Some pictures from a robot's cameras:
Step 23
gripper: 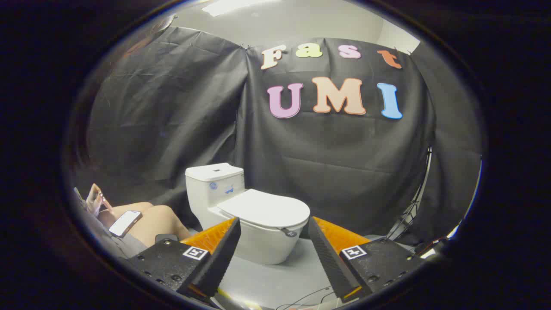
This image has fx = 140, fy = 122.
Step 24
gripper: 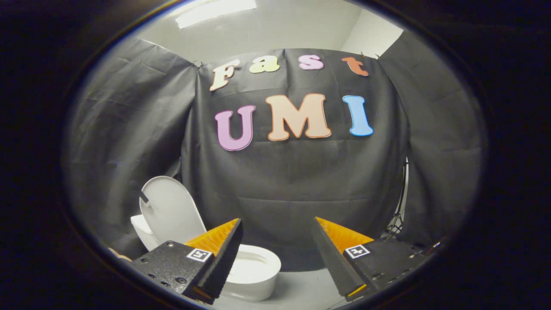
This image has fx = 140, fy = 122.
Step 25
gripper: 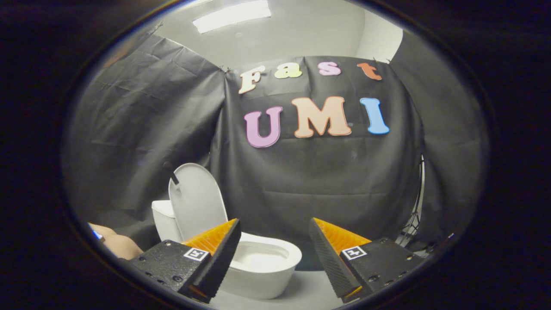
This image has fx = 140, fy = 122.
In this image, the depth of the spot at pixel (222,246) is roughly 3 inches.
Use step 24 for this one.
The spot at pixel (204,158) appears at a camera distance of 28 inches.
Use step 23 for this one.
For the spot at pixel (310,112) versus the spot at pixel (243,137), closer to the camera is the spot at pixel (310,112).
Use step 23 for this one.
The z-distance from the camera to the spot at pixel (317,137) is 34 inches.
